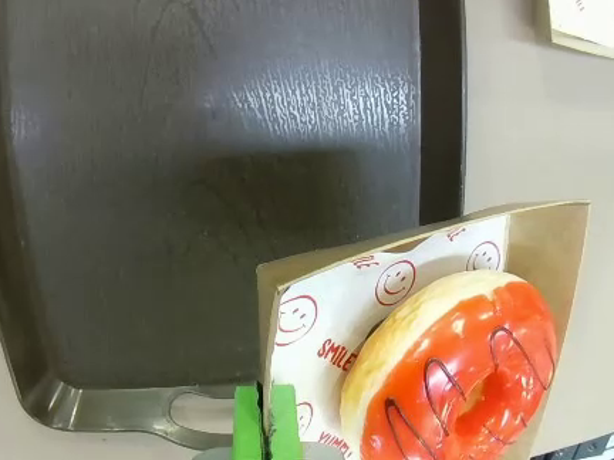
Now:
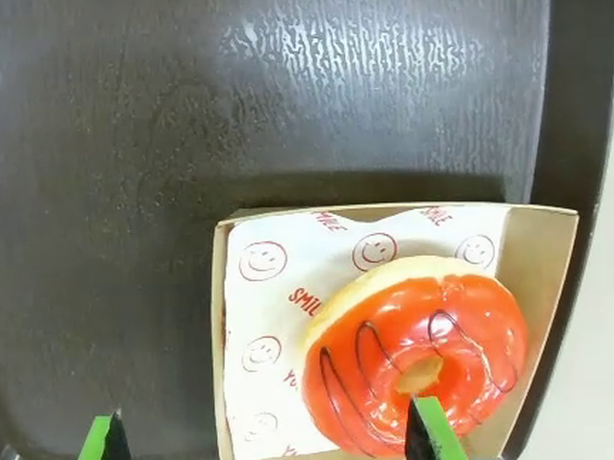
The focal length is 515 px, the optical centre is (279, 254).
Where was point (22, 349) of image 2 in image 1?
[70, 282]
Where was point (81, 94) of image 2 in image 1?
[120, 106]
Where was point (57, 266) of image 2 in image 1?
[100, 218]
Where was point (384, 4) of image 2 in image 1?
[302, 45]
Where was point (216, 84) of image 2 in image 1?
[202, 99]
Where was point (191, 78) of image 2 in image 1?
[186, 96]
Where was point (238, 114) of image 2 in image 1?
[215, 117]
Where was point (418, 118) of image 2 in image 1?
[330, 115]
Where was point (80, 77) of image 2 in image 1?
[119, 95]
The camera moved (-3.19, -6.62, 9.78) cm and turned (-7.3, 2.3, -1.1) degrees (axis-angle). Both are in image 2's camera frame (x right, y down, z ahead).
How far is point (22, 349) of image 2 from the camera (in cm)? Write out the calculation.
Match in image 1: (70, 282)
Lens distortion: too large to triangulate
Estimated depth: about 20.8 cm
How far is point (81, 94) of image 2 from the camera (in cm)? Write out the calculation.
Match in image 1: (120, 106)
Lens distortion: too large to triangulate
Estimated depth: about 16.5 cm
